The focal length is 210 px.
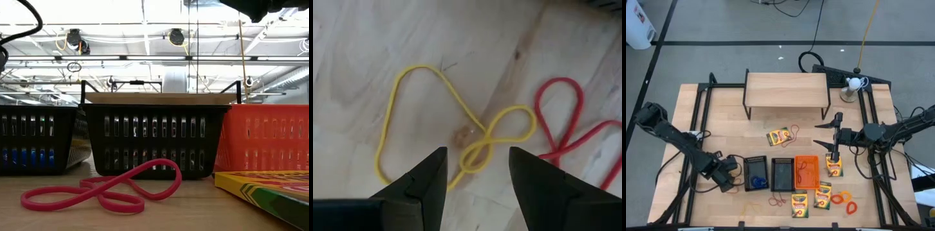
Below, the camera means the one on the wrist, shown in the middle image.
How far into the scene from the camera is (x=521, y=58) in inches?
4.56

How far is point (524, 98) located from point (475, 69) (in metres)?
0.032

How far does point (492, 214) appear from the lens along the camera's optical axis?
0.135 meters

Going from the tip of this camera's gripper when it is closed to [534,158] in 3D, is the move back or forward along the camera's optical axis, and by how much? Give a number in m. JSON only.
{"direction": "back", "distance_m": 0.019}

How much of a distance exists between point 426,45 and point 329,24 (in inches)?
2.11

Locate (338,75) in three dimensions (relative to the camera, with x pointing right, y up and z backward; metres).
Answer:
(-0.073, 0.023, -0.114)

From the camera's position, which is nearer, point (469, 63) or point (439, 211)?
point (439, 211)

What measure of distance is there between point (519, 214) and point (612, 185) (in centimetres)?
6.0

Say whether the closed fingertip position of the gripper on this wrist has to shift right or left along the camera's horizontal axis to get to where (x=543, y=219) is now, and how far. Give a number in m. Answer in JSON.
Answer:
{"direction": "right", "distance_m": 0.021}

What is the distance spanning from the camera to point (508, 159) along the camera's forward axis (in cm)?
11.9

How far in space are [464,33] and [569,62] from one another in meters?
0.060

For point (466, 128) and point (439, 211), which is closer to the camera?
point (439, 211)

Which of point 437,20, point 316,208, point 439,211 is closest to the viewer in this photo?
point 316,208

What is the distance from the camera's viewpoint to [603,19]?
0.113m

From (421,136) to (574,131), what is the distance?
90 millimetres

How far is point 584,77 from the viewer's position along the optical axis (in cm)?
11.9

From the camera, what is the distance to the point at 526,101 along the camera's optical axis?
121 mm

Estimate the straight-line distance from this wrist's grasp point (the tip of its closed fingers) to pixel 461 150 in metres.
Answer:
0.018

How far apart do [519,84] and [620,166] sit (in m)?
0.081

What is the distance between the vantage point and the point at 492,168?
5.03 inches

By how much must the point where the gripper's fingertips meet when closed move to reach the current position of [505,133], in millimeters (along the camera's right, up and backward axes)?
(17, 9, -15)

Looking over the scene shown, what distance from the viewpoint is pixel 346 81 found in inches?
4.53

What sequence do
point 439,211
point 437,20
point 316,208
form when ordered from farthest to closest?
point 437,20
point 439,211
point 316,208

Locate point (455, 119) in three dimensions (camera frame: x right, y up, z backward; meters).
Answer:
(-0.007, -0.002, -0.122)

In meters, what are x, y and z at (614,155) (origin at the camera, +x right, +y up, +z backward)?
(0.089, -0.024, -0.129)

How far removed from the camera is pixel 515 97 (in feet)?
0.395
